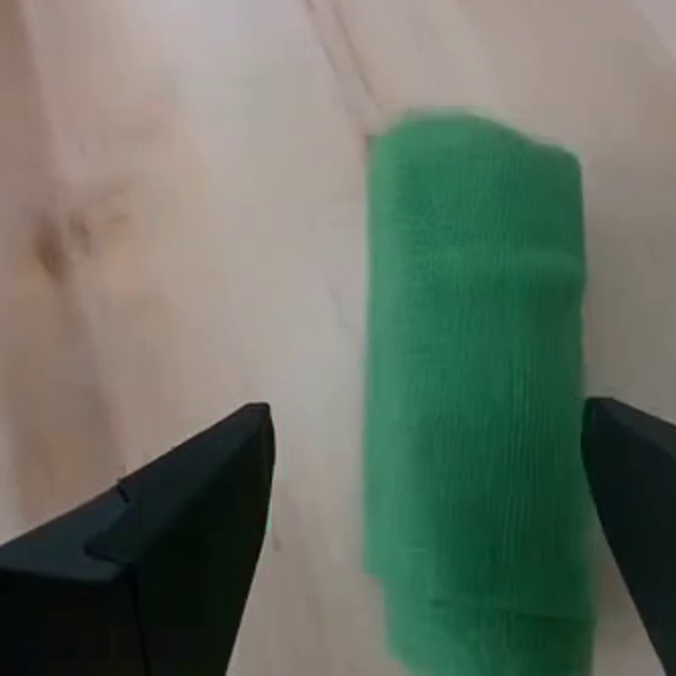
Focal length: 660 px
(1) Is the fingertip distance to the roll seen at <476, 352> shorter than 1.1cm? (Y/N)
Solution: N
